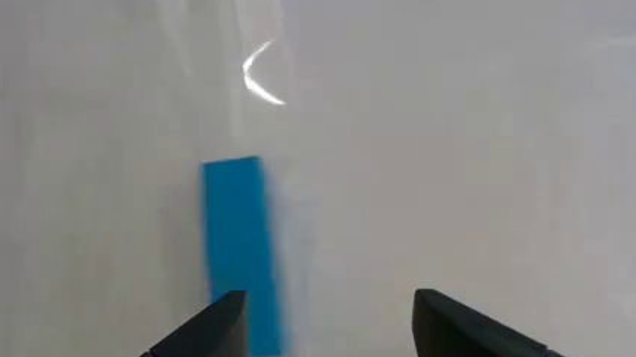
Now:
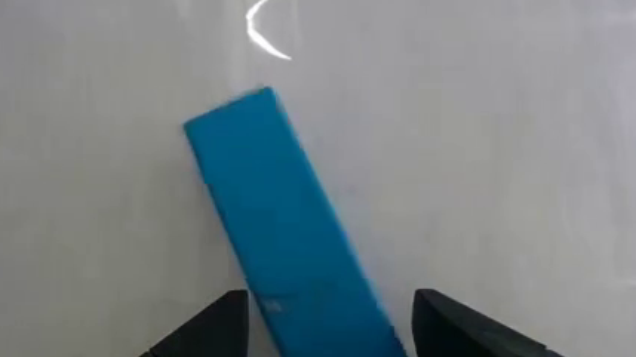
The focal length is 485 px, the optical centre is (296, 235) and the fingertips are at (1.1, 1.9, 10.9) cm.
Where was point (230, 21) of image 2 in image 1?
[230, 77]
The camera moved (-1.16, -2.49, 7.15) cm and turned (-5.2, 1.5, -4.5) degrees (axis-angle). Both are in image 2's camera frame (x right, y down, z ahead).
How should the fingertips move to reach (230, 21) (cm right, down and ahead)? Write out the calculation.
Same point in image 1: (230, 77)
Lens distortion: too large to triangulate
Estimated depth ≈ 12.8 cm
Right of the camera = (x − centre x) × depth / focal length = (230 − 296) × 12.8 / 485 = -1.7 cm
Down from the camera = (y − centre y) × depth / focal length = (21 − 235) × 12.8 / 485 = -5.6 cm
Offset = (right, down, depth) − fingertips = (-1.7, -5.6, 12.8) − (1.1, 1.9, 10.9) = (-2.8, -7.5, 1.9) cm
Between the fingers? no
